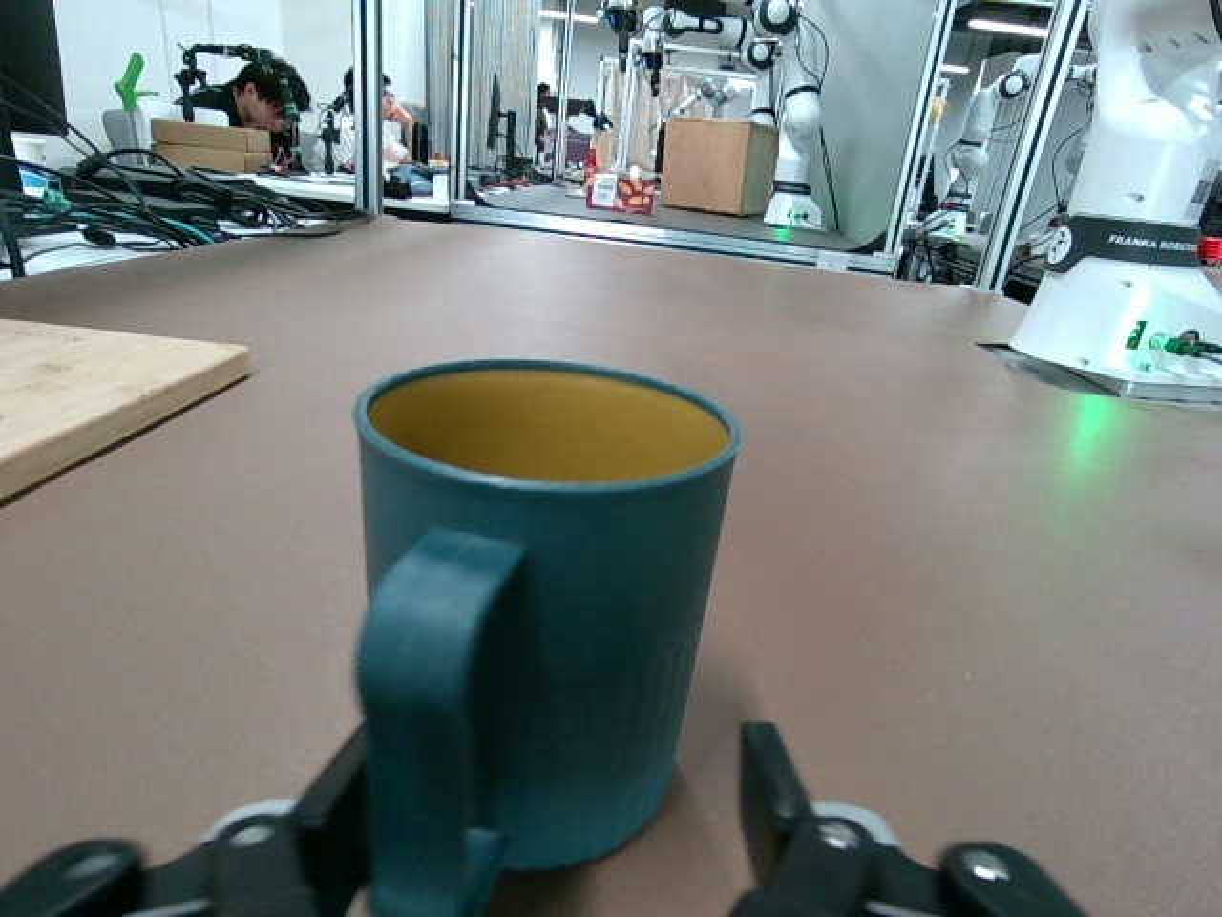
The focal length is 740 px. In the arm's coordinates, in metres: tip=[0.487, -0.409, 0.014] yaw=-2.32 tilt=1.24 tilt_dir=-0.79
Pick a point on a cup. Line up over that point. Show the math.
Cup: at (575, 575)
Spot straight below the gripper: (563, 822)
Gap right in the image: about -0.002 m
Gap up in the image: about -0.017 m, after correcting for the viewing angle (in raw pixels, the point is above the landing spot)
Image right, in the arm's axes = (cos(yaw), sin(yaw)) = (cos(-2.32), sin(-2.32)) = (-0.681, -0.732)
Image up, in the arm's axes = (-sin(yaw), cos(yaw)) = (0.732, -0.681)
Move = gap right * image right + gap up * image up = -0.002 * (-0.681, -0.732) + (-0.017) * (0.732, -0.681) = (-0.011, 0.013) m
New position = tip + move = (0.487, -0.409) + (-0.011, 0.013) = (0.476, -0.396) m
Length of the move = sqrt((-0.011)^2 + 0.013^2) = 0.017 m
Lined up before moving (within 0.02 m)? 0.017 < 0.02, so yes
